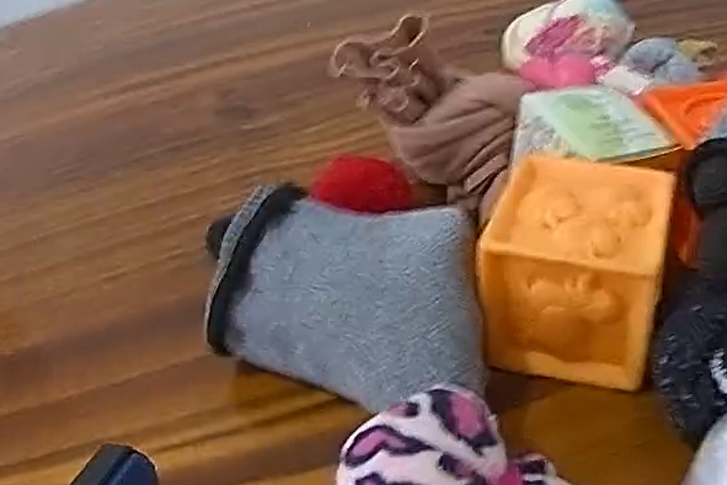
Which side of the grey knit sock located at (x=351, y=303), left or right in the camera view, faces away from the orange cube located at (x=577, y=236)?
Left.
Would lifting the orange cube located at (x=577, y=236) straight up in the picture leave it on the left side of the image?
No.
